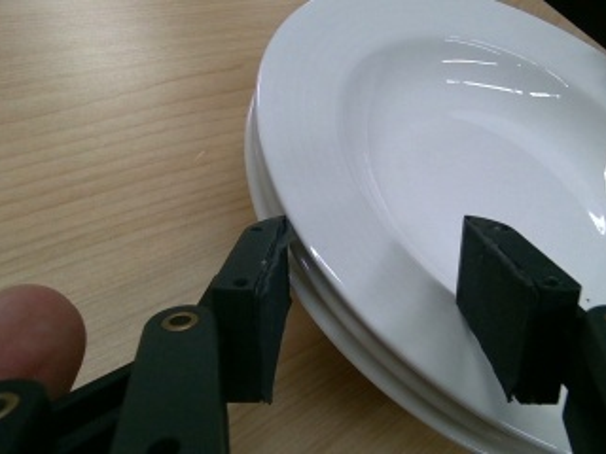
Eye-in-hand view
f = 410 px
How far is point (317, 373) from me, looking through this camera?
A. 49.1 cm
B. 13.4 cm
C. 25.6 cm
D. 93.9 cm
B.
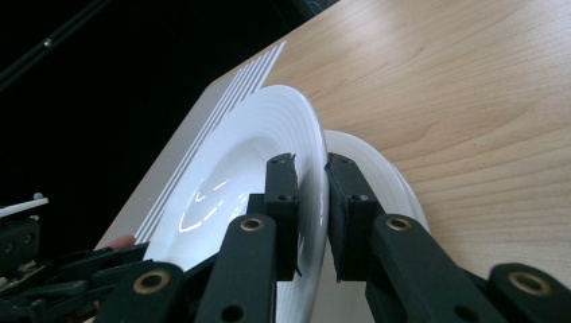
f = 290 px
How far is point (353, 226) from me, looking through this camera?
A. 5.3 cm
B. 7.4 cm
B.
